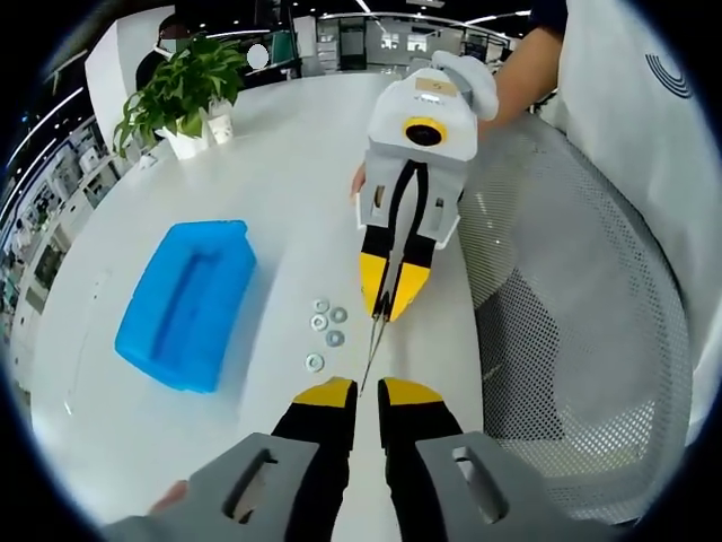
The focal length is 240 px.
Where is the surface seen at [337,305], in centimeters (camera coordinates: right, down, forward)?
(-2.4, 2.9, 21.6)

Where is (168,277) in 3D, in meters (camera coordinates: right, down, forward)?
(-0.232, 0.005, 0.213)

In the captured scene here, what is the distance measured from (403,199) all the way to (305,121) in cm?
42.9

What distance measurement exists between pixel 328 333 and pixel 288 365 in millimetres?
45

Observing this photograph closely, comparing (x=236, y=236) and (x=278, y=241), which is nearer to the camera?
(x=236, y=236)

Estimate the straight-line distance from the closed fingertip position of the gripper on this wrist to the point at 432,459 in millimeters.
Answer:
70

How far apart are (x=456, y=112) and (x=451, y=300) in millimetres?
164

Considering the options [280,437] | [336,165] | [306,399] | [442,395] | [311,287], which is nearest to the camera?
[280,437]

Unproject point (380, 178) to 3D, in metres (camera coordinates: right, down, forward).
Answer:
(0.013, -0.073, 0.173)

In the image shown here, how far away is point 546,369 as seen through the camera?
0.481 ft

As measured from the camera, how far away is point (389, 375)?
0.18 m

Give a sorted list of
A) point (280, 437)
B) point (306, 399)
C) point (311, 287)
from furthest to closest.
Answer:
1. point (311, 287)
2. point (306, 399)
3. point (280, 437)

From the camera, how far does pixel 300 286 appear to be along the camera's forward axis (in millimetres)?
229

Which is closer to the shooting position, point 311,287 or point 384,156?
point 384,156

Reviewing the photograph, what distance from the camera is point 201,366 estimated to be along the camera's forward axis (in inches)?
5.87

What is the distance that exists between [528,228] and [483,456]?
239 mm

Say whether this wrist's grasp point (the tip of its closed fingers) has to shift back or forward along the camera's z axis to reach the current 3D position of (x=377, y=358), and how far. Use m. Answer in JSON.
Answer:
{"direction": "forward", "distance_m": 0.071}

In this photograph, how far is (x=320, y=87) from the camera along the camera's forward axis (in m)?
0.87

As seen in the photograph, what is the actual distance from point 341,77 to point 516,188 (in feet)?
4.72

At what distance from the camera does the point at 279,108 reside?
644 mm

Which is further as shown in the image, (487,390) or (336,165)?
(336,165)

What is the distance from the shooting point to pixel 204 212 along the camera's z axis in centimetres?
30.9

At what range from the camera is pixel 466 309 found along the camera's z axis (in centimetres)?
20.9

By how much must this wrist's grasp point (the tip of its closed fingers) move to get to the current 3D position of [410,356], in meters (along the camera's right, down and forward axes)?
(0.034, 0.010, 0.071)

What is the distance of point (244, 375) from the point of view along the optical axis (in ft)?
0.57

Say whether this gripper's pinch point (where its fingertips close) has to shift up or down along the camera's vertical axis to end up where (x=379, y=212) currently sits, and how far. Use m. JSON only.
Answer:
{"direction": "up", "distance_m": 0.104}

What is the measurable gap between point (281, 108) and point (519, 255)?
2.721ft
